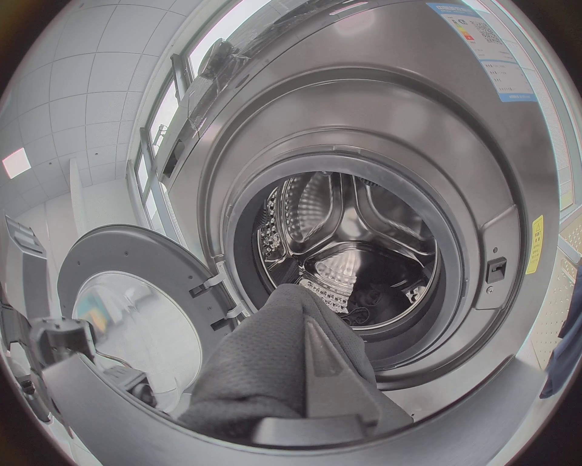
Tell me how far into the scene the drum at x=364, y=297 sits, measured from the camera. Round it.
0.36 m
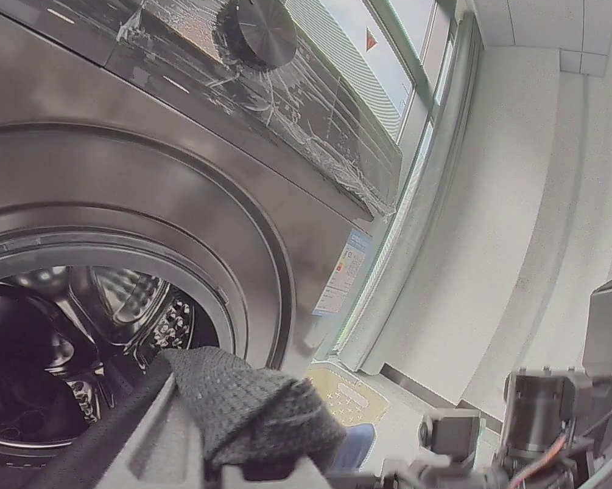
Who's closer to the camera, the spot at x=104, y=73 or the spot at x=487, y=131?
The spot at x=104, y=73
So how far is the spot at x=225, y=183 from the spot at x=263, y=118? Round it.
0.06 m
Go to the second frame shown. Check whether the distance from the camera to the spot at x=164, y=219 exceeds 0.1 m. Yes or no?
Yes
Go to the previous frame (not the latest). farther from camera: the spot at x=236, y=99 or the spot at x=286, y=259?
The spot at x=286, y=259
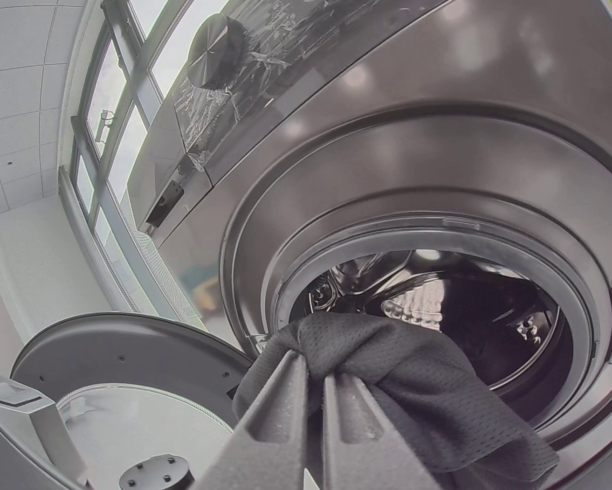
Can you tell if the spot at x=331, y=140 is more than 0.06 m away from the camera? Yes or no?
Yes
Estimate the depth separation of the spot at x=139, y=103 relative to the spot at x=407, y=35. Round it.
1.07 m
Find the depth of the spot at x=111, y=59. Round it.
1.19 m
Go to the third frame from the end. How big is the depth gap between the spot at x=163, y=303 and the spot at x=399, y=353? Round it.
0.07 m
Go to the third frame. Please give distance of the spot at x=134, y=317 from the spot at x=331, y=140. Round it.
0.30 m
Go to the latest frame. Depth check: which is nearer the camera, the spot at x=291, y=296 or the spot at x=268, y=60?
The spot at x=268, y=60
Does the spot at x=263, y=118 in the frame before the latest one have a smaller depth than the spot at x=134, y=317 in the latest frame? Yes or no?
Yes
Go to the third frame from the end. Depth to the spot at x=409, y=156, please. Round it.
0.09 m
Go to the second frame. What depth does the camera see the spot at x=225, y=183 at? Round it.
0.22 m
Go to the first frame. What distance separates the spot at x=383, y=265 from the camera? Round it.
0.41 m
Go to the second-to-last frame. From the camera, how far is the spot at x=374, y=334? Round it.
2.33 m
